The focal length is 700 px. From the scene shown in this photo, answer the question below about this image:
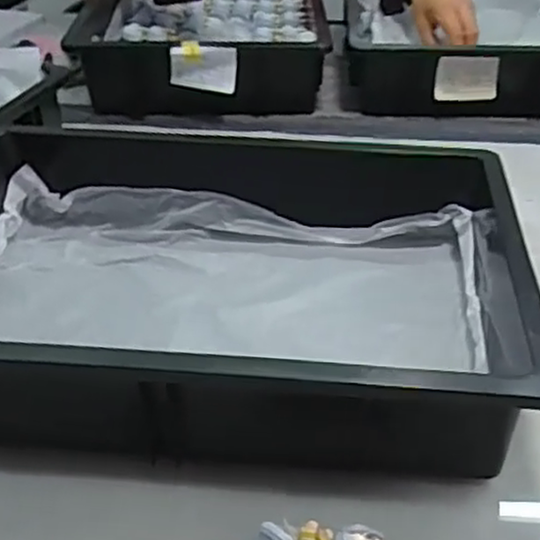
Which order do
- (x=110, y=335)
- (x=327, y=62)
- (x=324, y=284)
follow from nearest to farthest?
1. (x=110, y=335)
2. (x=324, y=284)
3. (x=327, y=62)

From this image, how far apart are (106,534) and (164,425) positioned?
0.07 m

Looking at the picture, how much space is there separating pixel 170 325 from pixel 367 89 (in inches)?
18.87

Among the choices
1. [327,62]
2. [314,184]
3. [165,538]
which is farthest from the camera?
[327,62]

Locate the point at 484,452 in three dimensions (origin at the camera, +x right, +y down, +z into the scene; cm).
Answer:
(12.9, 11.0, 41.2)

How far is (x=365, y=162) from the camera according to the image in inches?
30.95

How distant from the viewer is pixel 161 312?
561 millimetres

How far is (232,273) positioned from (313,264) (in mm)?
71

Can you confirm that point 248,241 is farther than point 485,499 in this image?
Yes

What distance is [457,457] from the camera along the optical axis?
1.377ft

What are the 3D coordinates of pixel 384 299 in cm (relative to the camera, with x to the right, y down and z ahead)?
(9.4, 2.5, 57.4)

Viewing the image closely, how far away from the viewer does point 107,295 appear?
58.5cm

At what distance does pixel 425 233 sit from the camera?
627 millimetres

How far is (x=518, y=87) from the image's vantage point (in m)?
0.85

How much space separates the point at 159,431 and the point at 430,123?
592 millimetres

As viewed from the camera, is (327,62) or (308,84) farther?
(327,62)

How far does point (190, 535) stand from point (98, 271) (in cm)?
27.8

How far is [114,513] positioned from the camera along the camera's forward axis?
1.360 feet

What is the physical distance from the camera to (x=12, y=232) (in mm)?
626

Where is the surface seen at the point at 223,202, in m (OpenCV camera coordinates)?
(-0.041, -0.060, 0.641)

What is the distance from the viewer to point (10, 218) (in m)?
0.64

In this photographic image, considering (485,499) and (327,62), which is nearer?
(485,499)

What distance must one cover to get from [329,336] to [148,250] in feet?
0.64
